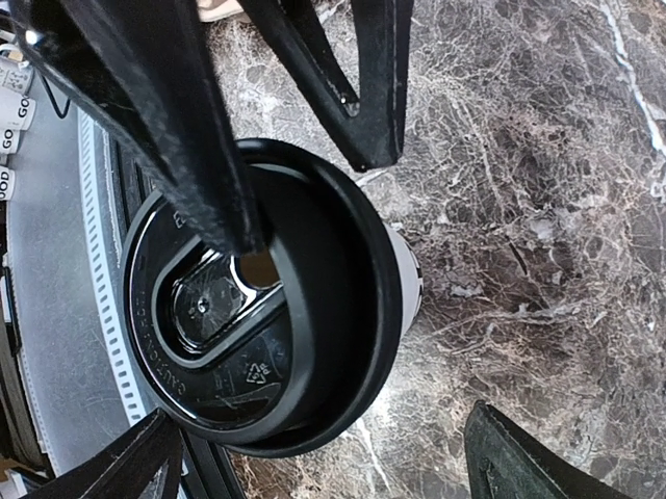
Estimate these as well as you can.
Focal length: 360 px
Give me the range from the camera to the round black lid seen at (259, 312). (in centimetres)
8
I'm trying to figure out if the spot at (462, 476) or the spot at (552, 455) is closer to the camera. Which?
spot at (552, 455)
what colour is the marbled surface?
greyish brown with pale veins
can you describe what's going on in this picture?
a cup with a plastic lid is on or above a marbled surface, seen from close up with dark gripper parts around it. off to the left there's a pale translucent surface with a toothed-looking edge, plus some white pieces with printed letters.
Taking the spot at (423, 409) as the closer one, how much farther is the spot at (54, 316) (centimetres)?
20
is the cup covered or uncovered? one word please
covered
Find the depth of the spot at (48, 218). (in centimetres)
39
